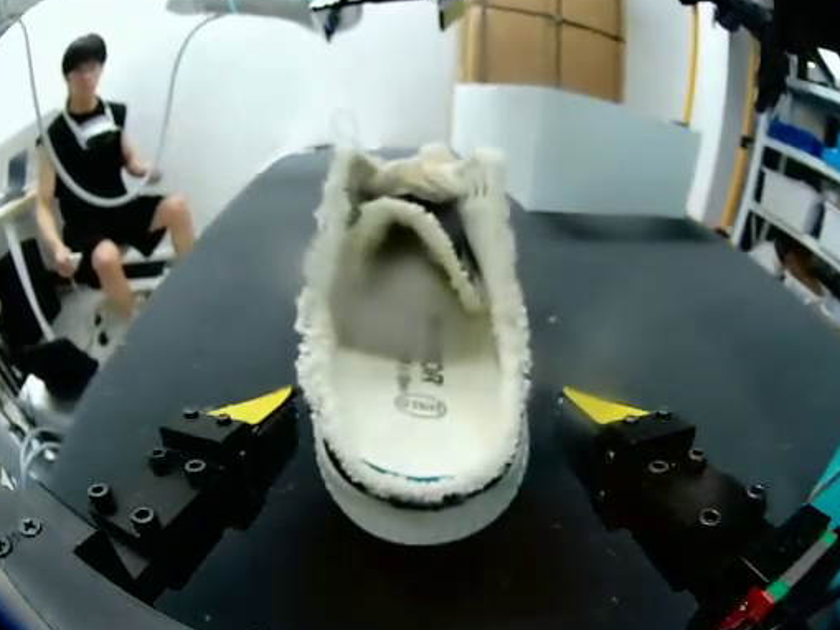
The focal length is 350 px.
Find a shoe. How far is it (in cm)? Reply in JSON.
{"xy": [418, 347], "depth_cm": 13.9}
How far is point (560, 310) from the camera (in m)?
0.220
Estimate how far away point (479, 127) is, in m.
0.524
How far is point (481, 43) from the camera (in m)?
1.188
